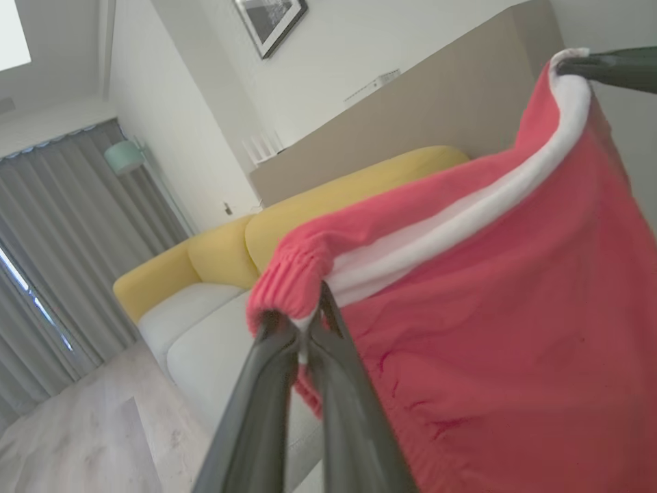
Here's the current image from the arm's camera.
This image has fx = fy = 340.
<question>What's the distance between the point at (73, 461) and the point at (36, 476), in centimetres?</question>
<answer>Close to 26.5 centimetres.</answer>
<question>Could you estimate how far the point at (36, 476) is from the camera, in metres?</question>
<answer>1.556 metres.</answer>
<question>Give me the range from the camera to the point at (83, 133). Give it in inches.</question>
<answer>The camera is 122.2 inches from the point at (83, 133).</answer>
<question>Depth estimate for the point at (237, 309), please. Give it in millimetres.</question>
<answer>Looks like 1450 millimetres.</answer>
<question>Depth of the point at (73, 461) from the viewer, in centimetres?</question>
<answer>The point at (73, 461) sits about 155.0 centimetres away.</answer>
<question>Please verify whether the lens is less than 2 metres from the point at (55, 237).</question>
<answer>No</answer>
